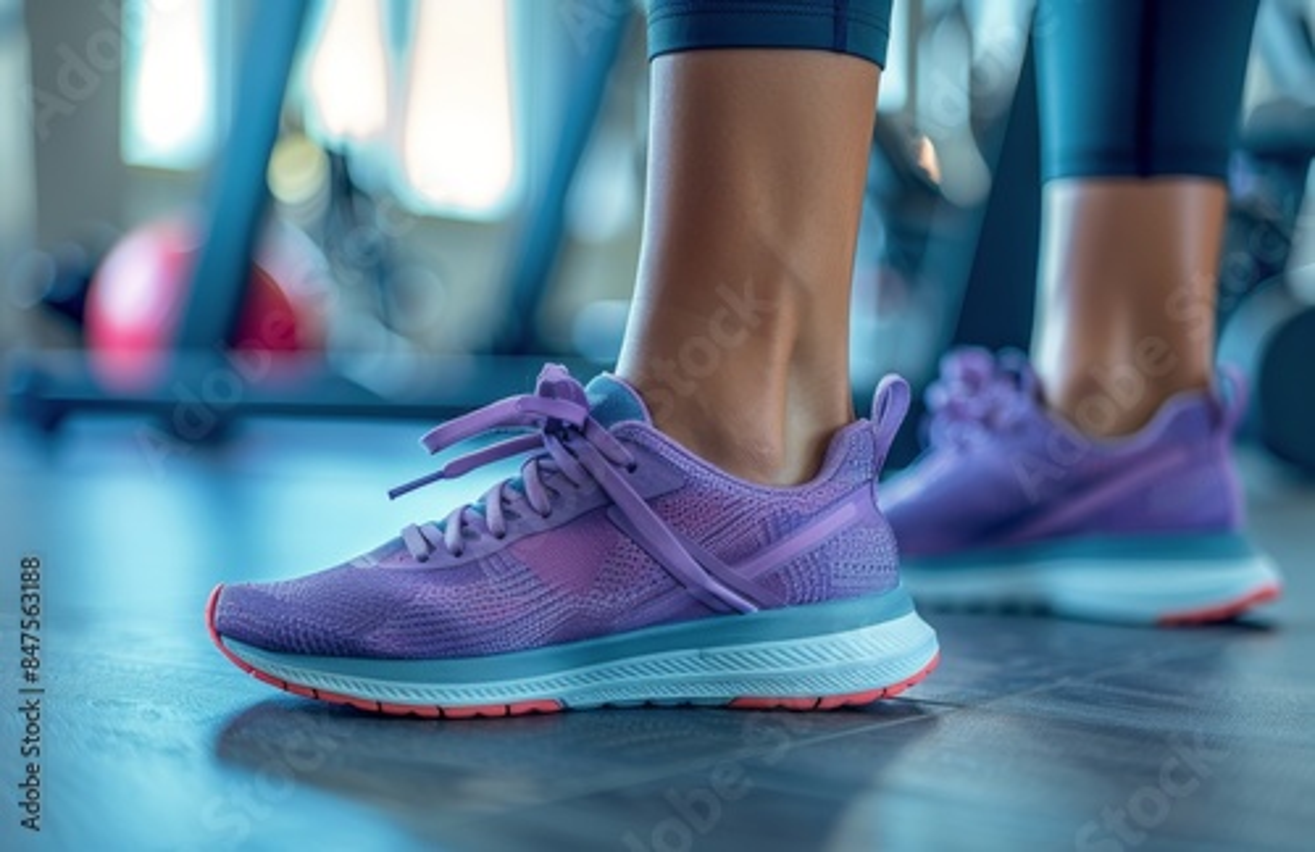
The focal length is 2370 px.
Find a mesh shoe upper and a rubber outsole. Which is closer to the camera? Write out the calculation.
Mesh shoe upper: pixel (1055, 466), depth ≈ 114.4 cm
Rubber outsole: pixel (553, 703), depth ≈ 84.4 cm
Depths: 84.4 < 114.4
Closer to the camera: rubber outsole
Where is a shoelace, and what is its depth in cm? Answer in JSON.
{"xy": [535, 487], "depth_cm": 85.2}
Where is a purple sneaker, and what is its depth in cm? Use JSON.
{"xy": [606, 577], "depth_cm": 85.1}
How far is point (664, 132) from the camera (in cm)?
86.5
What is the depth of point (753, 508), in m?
0.86
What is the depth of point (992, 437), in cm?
115.9
